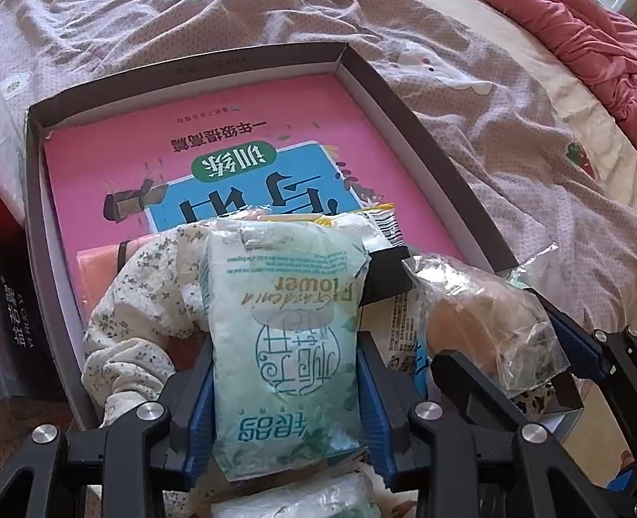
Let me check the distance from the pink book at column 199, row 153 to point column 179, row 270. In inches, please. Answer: 4 inches
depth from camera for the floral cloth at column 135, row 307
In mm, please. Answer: 110 millimeters
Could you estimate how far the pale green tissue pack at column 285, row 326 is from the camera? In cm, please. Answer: 10 centimeters
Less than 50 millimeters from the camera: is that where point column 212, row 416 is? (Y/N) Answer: N
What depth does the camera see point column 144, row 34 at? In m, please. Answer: 0.21 meters
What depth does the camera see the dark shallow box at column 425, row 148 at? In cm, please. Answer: 22 centimeters
